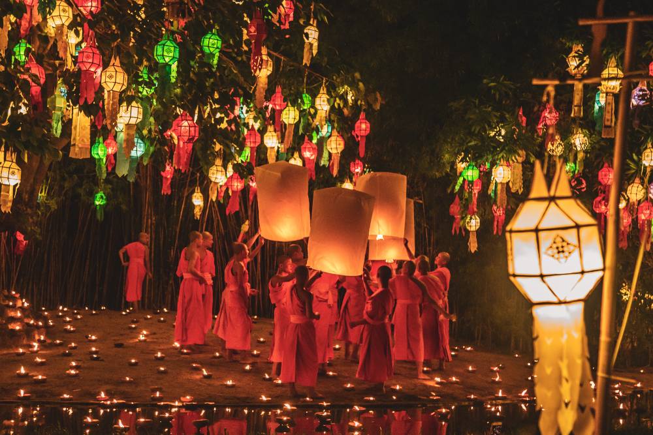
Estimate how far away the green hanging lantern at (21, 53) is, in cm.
624.6
